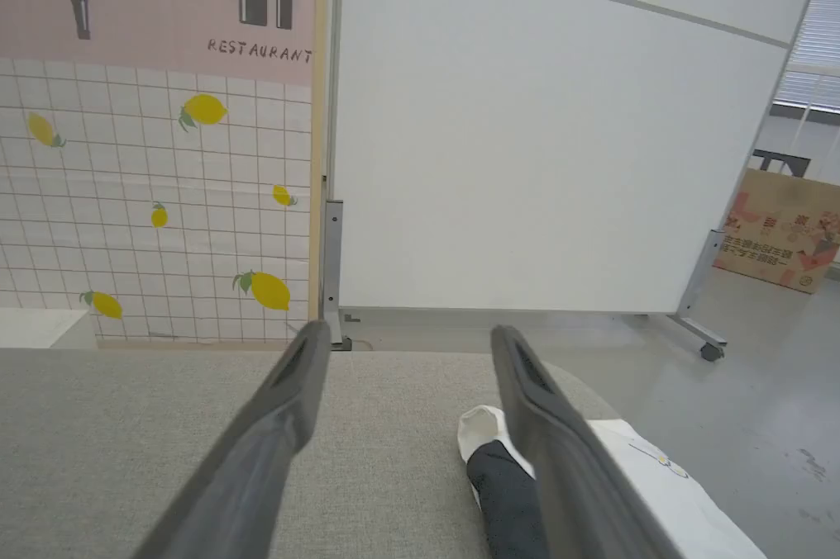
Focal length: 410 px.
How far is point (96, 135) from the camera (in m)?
0.699
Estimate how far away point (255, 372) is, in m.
0.371
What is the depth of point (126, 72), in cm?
66.6
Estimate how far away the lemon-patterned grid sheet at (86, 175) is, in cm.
78.6
